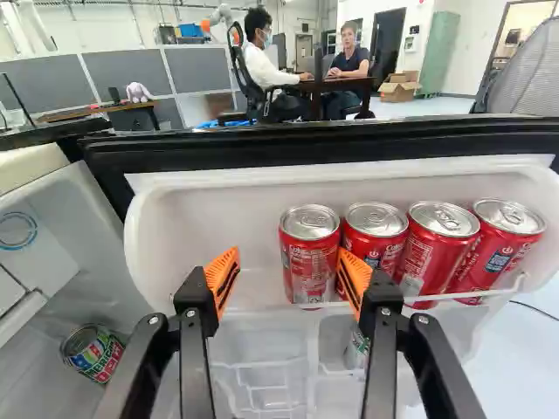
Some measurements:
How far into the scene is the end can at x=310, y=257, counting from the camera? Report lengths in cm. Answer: 17.8 centimetres.
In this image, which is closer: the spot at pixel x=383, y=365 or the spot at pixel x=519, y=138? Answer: The spot at pixel x=383, y=365.
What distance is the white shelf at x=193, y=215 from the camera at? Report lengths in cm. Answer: 21.2 centimetres.
